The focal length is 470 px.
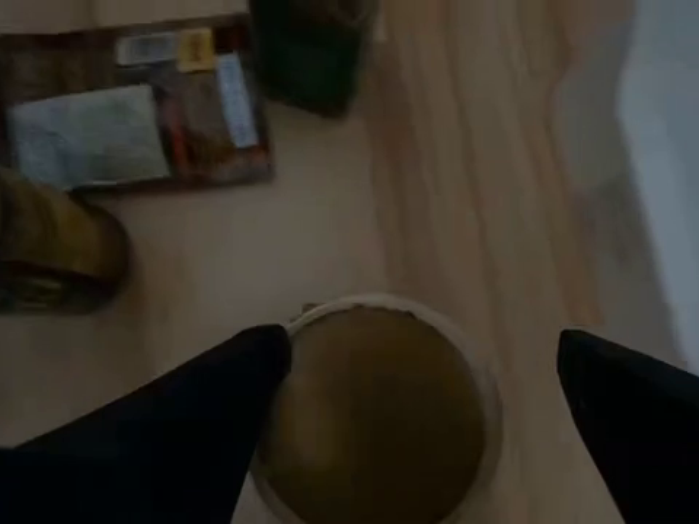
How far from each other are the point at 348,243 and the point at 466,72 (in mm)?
103

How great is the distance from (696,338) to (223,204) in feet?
0.771

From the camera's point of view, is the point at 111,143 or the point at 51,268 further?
the point at 111,143

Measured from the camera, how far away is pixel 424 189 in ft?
0.723

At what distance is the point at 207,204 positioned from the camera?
213mm

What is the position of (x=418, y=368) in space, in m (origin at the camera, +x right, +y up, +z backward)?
(0.016, -0.024, -0.105)

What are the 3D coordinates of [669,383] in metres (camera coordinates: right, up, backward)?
(0.052, -0.020, -0.073)

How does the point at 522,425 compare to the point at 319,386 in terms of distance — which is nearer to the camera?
the point at 319,386

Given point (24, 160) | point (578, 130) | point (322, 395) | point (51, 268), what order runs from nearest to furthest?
point (322, 395) < point (51, 268) < point (24, 160) < point (578, 130)

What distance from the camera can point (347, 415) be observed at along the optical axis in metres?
0.103

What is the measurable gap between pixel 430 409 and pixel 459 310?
11.9cm

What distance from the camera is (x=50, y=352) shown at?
20.3 centimetres

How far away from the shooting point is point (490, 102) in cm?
22.7

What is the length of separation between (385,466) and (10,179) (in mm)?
124

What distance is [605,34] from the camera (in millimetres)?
235

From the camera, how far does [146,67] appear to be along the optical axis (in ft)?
0.668

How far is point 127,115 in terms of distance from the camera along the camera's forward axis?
0.202m

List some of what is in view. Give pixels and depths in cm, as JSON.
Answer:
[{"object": "tan-lidded jar", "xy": [379, 411], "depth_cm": 10.3}, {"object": "brown packet", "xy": [125, 106], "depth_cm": 20.2}]
